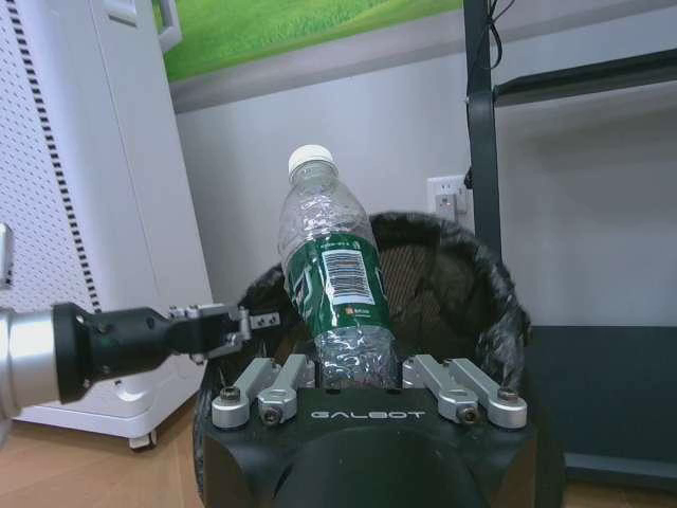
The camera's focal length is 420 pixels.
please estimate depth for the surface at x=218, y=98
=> ~110.4 centimeters
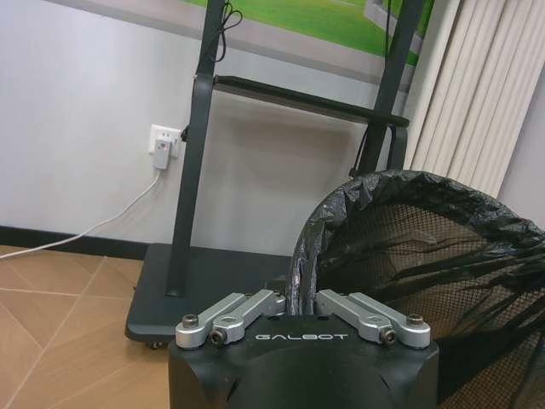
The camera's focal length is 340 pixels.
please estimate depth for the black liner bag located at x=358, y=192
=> ~22.5 centimeters
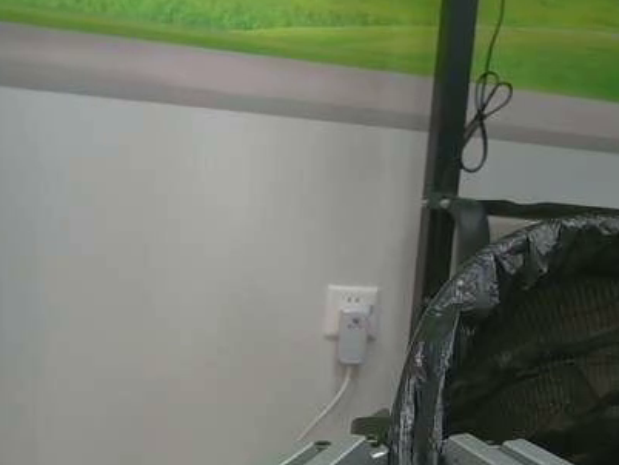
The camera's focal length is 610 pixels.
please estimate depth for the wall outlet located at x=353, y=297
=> ~97.6 centimeters
